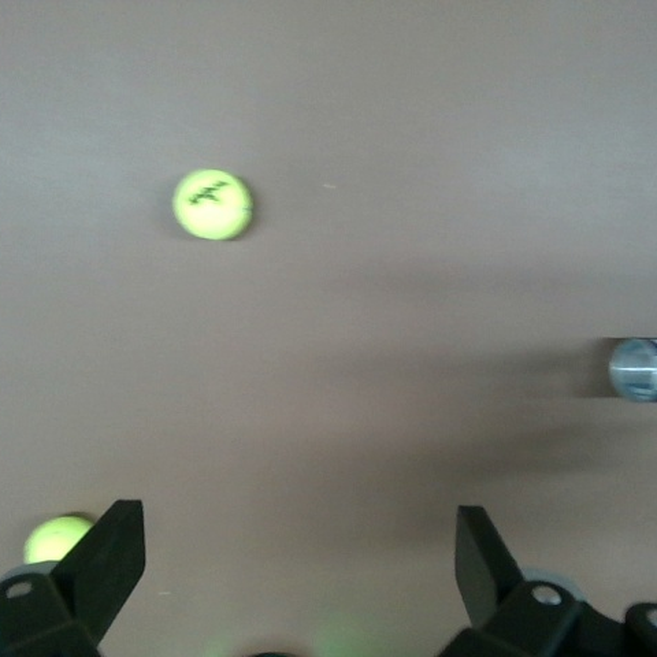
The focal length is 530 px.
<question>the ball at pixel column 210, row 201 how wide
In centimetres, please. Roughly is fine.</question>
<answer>7</answer>
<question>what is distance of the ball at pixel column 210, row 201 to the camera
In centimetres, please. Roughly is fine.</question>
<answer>50</answer>
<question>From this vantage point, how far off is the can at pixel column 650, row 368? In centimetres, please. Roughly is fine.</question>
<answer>59</answer>
